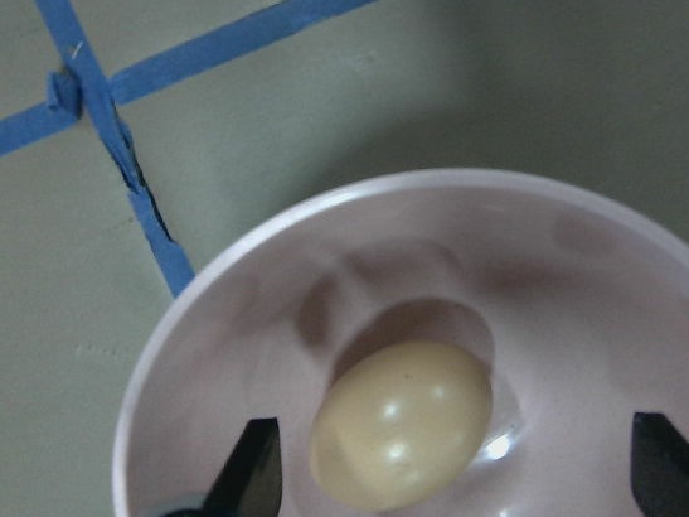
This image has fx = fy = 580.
Is the egg at pixel (x=401, y=423) within a radius of 30 mm around the gripper fingertips? Write 1 for yes and 0 for no. -> 1
